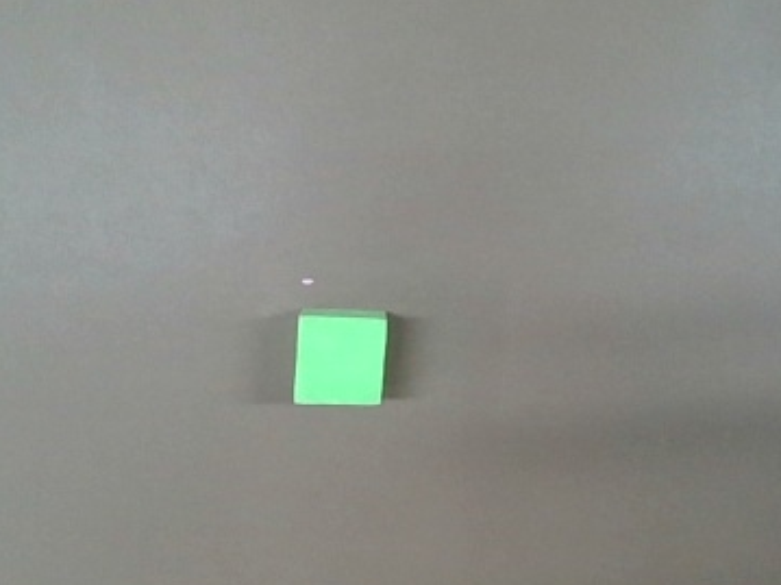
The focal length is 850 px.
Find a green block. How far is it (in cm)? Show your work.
Location: (340, 368)
Edges: (339, 402), (342, 311)
Size in pixels = sqrt((342 - 339)^2 + (402 - 311)^2) = 91 px
Real size: about 6.2 cm
Depth = focal length * real size / size in pixels = 850 * 6.2 / 91 = 57.9 cm
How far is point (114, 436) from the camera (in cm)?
63.2
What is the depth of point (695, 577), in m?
0.65
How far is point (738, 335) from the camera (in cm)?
63.3
